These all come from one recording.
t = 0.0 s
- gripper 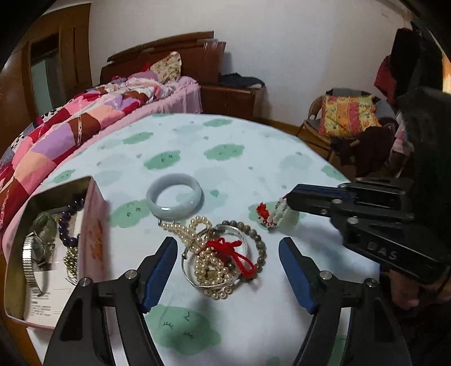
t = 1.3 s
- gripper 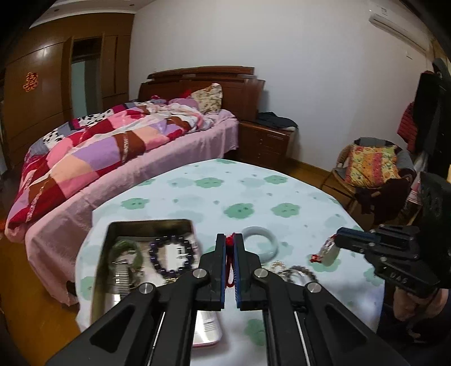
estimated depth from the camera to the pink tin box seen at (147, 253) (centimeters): 25.5
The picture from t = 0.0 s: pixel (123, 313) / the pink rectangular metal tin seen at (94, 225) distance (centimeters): 15.4
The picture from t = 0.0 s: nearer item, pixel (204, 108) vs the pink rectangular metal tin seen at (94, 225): pink rectangular metal tin seen at (94, 225)
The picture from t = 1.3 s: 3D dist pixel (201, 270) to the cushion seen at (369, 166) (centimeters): 123.8
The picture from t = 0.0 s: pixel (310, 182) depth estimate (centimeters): 24.0
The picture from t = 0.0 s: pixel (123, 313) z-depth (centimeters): 4.7
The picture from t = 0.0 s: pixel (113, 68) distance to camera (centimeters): 156.1
